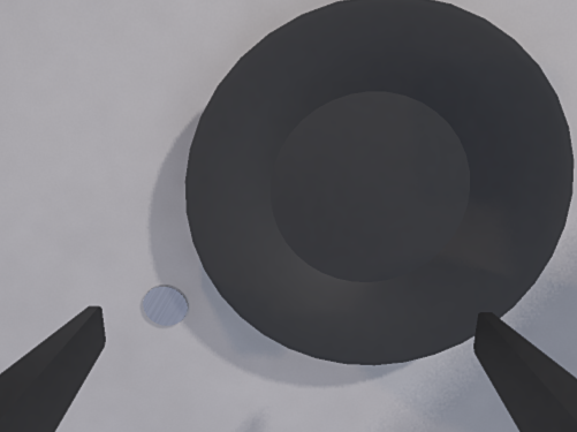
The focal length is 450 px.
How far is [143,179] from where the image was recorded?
18.6 cm

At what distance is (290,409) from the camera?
0.223 metres

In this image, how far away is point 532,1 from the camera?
16.3 centimetres

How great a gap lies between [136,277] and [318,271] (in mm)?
81

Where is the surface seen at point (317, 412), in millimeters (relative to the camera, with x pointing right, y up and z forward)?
(14, -95, 223)

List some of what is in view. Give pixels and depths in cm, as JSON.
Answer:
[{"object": "coin", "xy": [165, 304], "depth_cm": 20.3}, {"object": "plate", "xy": [379, 179], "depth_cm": 18.1}]

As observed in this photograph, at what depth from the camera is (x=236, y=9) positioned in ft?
0.541

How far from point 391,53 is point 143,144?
101 millimetres

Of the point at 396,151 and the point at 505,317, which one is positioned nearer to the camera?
the point at 396,151

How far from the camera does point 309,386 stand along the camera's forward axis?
219 millimetres

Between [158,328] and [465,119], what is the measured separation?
0.158 m

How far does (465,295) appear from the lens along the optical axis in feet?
0.615

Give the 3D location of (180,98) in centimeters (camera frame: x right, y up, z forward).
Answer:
(-4.2, 4.6, 17.5)

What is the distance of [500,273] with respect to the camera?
0.183 m

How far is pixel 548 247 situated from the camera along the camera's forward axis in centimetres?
17.5

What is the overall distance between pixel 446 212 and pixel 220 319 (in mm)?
108
